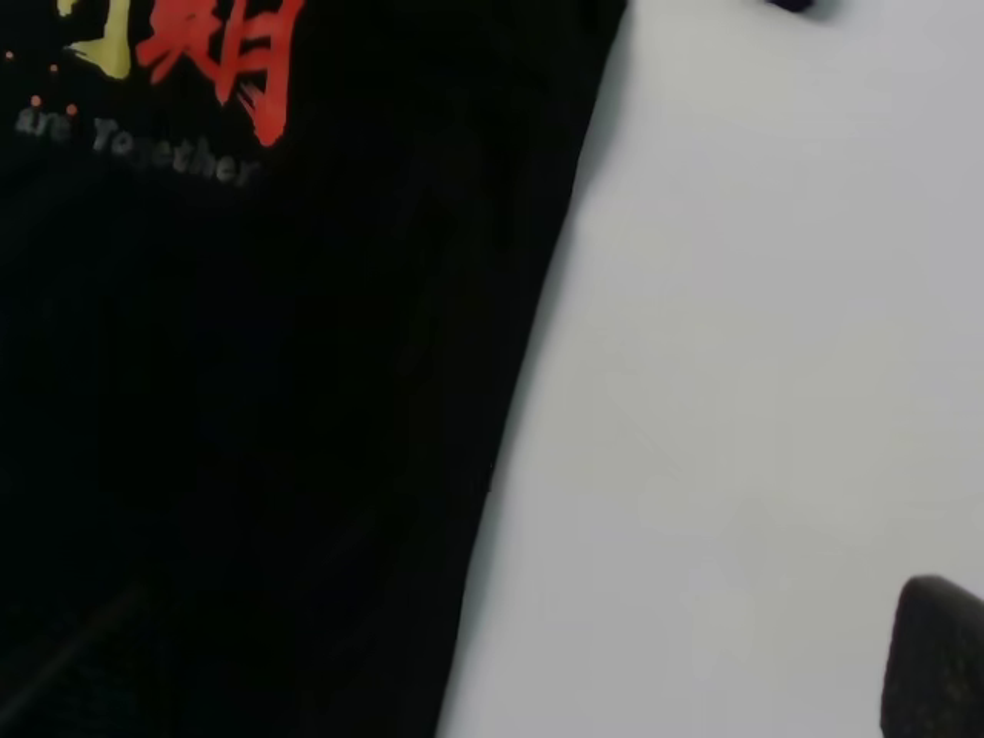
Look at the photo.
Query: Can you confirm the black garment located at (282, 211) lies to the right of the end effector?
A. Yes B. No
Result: B. No
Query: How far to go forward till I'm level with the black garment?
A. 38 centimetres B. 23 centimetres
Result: B. 23 centimetres
